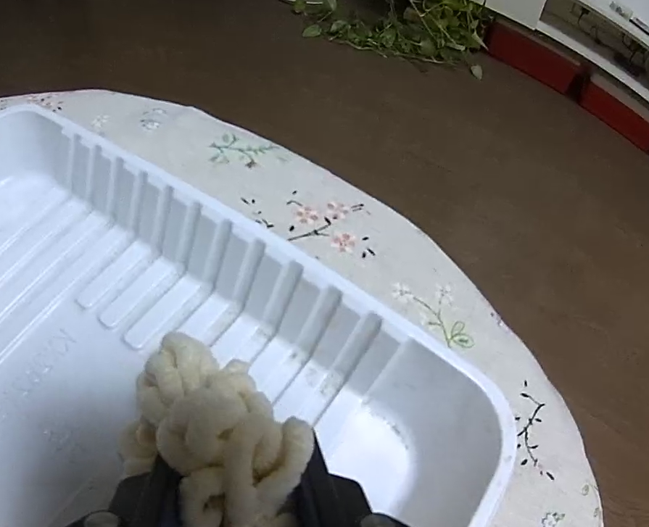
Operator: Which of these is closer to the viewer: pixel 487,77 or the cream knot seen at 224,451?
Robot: the cream knot seen at 224,451
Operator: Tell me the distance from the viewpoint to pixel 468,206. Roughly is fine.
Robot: 93cm
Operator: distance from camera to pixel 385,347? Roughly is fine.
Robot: 14cm
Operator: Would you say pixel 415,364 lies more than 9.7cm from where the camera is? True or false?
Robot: true
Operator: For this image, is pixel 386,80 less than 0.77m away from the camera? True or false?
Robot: false
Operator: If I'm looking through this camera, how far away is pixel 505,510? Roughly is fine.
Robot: 14cm
